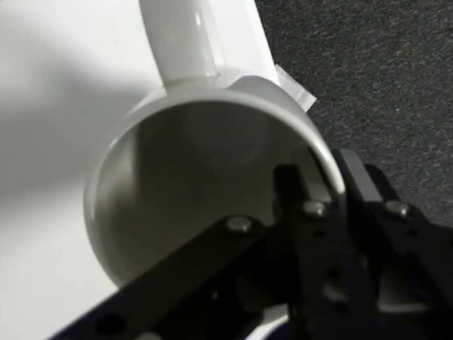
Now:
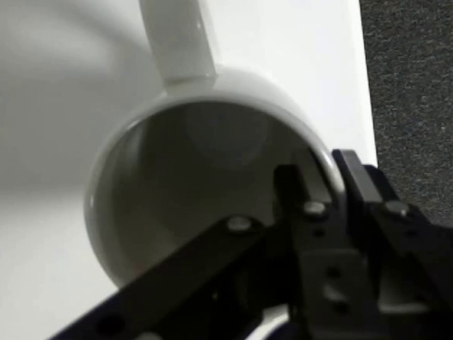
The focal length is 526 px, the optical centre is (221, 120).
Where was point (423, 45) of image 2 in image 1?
[366, 36]
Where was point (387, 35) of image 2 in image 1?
[331, 32]
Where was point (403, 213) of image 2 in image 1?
on the gripper
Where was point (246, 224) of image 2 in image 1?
on the gripper
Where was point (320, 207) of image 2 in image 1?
on the gripper
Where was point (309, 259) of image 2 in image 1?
on the gripper
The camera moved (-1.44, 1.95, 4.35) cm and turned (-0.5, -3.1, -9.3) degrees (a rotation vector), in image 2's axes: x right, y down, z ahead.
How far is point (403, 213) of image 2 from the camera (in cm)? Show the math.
Match in image 1: it moves with the camera, so can't triangulate
Depth by eye ≈ 12.4 cm
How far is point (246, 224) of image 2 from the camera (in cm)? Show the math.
Match in image 1: it moves with the camera, so can't triangulate
Depth by eye ≈ 12.3 cm
